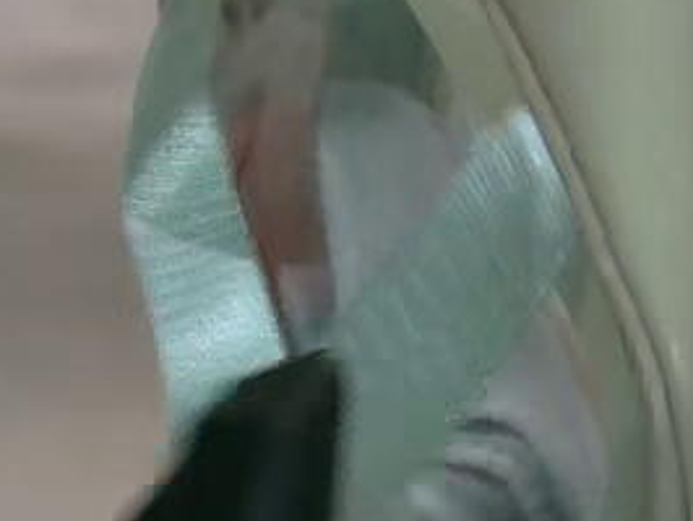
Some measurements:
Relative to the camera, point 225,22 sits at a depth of 21.5 centimeters.
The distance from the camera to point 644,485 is 9.2 centimeters.
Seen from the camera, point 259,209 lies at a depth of 21.0 centimeters.
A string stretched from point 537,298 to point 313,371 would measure 2.4 centimeters.
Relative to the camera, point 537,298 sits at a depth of 10.5 centimeters.
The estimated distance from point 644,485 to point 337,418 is 3.2 centimeters.
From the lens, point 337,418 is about 10.7 centimeters away.
